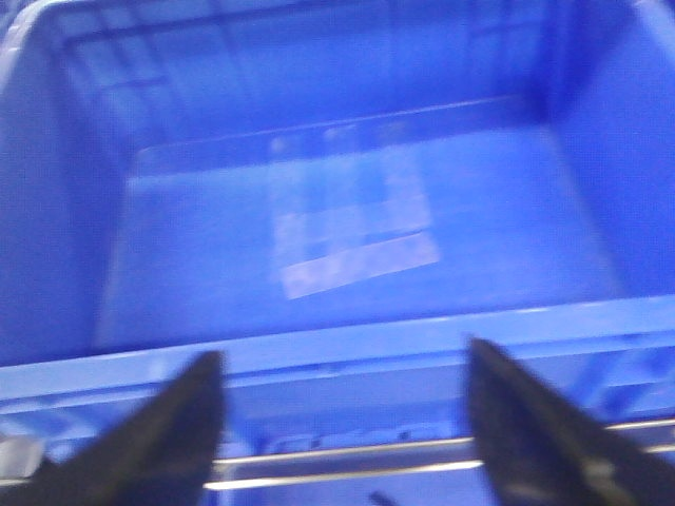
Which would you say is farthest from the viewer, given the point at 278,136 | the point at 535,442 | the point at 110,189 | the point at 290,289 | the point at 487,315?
the point at 278,136

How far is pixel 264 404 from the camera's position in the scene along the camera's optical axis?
277mm

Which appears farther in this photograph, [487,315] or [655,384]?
[655,384]

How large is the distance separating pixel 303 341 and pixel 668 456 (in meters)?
0.235

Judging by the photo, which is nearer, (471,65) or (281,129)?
(471,65)

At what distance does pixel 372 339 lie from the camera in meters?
0.209

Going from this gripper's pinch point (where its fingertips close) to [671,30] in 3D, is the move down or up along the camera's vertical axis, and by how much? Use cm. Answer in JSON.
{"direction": "up", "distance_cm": 15.1}

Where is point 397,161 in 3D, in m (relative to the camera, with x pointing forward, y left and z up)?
(0.479, -0.058, 0.073)

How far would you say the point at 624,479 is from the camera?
2.53 inches

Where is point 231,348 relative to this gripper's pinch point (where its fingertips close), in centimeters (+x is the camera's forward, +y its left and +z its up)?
(9.9, 4.6, -1.2)

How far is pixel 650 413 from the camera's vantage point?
31.8 cm

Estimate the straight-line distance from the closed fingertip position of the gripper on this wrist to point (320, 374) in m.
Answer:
0.118

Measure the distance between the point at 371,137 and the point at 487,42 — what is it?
0.129 m

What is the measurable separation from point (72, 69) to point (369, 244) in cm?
28.6

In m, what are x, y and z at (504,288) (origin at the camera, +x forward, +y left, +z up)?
(0.398, -0.130, -0.036)

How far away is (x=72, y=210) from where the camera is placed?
1.339 ft

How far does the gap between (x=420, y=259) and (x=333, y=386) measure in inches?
7.42

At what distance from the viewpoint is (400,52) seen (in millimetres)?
454

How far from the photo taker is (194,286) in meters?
0.436

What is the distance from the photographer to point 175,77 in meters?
0.462

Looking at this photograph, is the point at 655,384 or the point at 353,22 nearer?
the point at 655,384

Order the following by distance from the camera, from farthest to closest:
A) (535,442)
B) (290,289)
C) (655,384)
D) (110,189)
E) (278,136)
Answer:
(278,136)
(110,189)
(290,289)
(655,384)
(535,442)

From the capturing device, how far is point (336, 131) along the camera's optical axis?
0.508m

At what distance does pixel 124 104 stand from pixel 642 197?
42.8 centimetres

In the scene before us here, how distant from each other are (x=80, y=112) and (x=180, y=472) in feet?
1.402

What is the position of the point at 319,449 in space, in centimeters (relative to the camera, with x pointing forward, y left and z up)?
(32.5, 1.0, -13.0)

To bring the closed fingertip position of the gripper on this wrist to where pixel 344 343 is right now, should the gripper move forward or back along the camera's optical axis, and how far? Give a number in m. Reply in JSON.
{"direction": "forward", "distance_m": 0.093}
